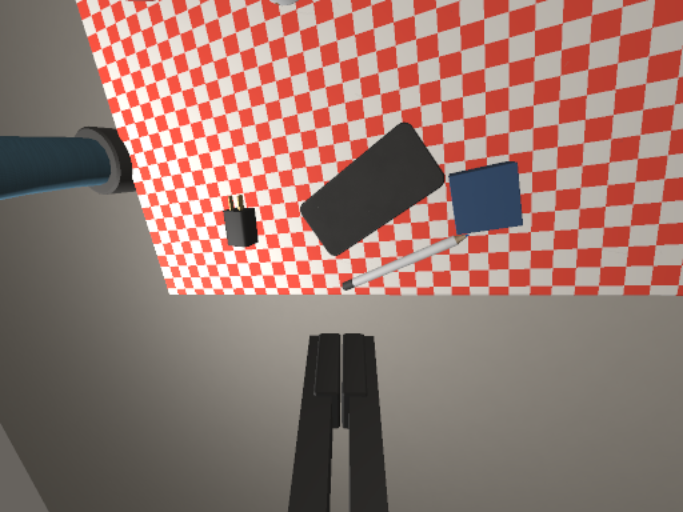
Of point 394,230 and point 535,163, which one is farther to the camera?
point 394,230

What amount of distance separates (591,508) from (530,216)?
1587 millimetres

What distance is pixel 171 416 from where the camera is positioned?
197.0 cm

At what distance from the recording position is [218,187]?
37.9cm

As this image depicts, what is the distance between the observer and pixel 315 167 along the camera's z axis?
0.328m

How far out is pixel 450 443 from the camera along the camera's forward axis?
1.303m

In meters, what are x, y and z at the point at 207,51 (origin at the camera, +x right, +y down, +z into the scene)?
(-0.148, -0.226, 0.330)

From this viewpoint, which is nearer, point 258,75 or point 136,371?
point 258,75

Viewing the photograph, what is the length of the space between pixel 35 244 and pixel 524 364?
2783mm

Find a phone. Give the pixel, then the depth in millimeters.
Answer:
(372, 190), 307 millimeters

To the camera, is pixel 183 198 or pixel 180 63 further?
pixel 183 198

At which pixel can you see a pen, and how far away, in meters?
(404, 262), 0.316 meters

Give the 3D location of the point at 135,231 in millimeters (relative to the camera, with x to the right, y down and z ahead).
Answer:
(-1078, -129, 1565)

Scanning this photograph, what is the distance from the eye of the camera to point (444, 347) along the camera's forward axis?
1178 millimetres

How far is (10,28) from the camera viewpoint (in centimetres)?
143.8

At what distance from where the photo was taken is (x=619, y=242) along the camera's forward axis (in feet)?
0.845

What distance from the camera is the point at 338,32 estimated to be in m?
0.282

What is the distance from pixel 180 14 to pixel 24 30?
1884 mm

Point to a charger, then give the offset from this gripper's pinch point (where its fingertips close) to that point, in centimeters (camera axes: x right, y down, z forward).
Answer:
(240, 224), offset (-11.8, -7.2, 24.1)

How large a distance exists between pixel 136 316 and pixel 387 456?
159.7cm

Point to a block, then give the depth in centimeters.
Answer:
[486,198], 23.8 centimeters
